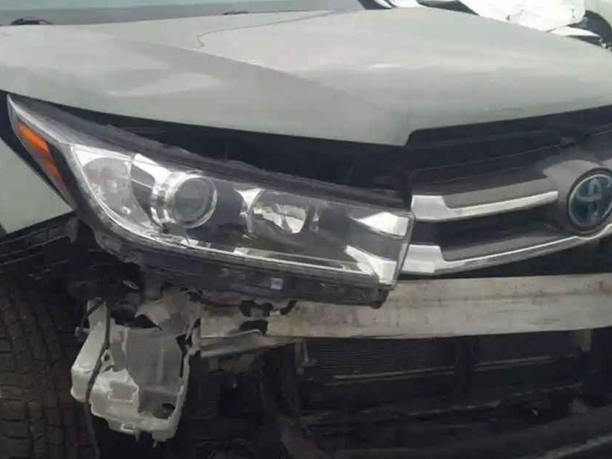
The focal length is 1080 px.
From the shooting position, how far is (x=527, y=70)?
2.64 metres

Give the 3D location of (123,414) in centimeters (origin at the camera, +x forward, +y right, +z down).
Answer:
(213, -36, 37)

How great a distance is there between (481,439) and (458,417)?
151 mm

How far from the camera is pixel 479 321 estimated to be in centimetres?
238

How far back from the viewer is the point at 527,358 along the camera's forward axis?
8.77 ft

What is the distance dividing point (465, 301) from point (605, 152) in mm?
574

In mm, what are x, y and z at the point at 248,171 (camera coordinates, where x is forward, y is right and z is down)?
(2134, -114, -115)

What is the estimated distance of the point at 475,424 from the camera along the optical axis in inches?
99.6

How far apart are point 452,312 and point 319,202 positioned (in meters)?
0.42

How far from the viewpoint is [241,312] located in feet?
7.11

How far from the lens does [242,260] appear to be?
2064mm

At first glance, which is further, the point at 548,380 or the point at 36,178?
the point at 548,380

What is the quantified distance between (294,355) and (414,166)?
1.57ft

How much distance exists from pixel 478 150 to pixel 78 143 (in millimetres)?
868

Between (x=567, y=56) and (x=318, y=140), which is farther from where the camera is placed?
(x=567, y=56)

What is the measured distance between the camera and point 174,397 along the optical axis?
2.13 m

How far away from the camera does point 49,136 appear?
2.15 meters

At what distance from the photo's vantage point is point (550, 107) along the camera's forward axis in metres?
2.47

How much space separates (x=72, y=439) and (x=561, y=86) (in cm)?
137

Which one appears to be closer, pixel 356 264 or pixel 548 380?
pixel 356 264

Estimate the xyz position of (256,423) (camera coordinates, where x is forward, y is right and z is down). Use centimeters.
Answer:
(234, -11, 42)
